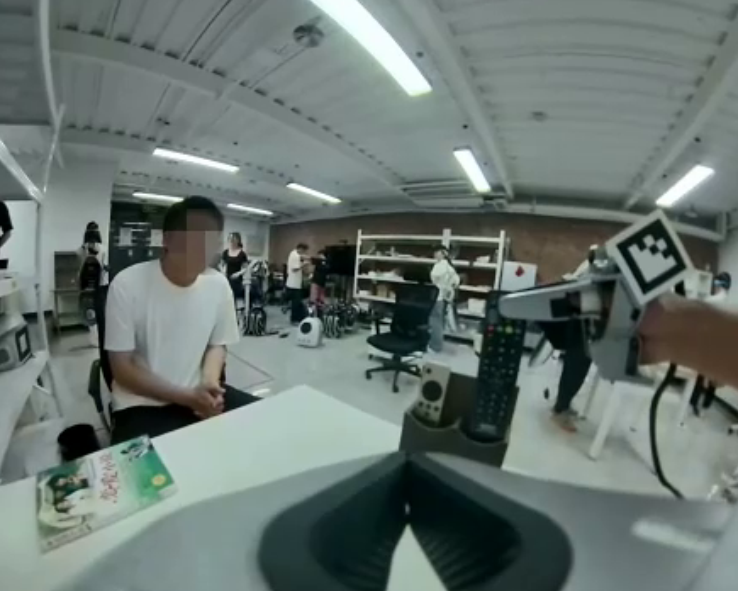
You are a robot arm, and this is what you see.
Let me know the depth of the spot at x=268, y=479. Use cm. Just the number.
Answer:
32
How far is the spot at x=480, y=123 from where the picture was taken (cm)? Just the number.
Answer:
214
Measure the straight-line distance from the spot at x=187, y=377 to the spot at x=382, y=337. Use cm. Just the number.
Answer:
187
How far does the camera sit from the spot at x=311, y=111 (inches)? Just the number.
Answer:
104
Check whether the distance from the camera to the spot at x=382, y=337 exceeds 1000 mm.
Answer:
Yes.
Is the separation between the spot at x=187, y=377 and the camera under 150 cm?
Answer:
Yes.
